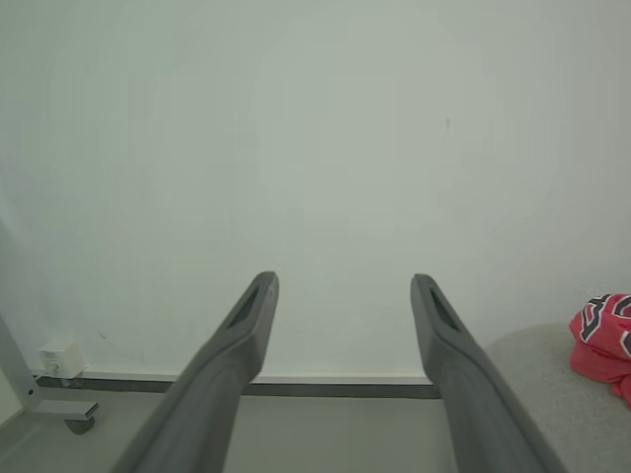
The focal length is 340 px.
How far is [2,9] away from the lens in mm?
697

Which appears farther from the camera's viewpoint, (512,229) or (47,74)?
(47,74)

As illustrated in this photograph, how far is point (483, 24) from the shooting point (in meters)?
0.52

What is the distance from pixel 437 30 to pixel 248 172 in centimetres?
40.7

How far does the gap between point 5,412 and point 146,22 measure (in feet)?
2.96

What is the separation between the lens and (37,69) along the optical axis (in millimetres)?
723

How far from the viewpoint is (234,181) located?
69.8 centimetres

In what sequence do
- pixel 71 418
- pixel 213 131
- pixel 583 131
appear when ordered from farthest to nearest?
pixel 71 418 > pixel 213 131 > pixel 583 131

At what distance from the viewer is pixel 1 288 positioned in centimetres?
95.3

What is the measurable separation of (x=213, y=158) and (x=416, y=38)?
42.1cm

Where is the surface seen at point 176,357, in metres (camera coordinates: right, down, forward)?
(-0.359, 0.312, 0.883)

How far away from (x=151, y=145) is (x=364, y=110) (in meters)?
0.43

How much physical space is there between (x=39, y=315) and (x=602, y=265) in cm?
133.7

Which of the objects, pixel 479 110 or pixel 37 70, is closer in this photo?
pixel 479 110

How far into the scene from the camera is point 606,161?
1.707 ft

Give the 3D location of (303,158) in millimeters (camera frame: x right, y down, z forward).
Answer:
(-23, -145, 650)

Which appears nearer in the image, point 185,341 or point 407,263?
point 407,263

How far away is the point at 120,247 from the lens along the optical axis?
2.673 feet

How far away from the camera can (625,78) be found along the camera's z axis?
48.1 centimetres

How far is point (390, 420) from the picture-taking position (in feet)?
2.32

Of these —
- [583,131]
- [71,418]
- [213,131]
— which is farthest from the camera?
[71,418]

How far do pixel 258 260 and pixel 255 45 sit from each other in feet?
1.30

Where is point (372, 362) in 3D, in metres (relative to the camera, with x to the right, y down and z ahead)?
(0.128, 0.289, 0.752)
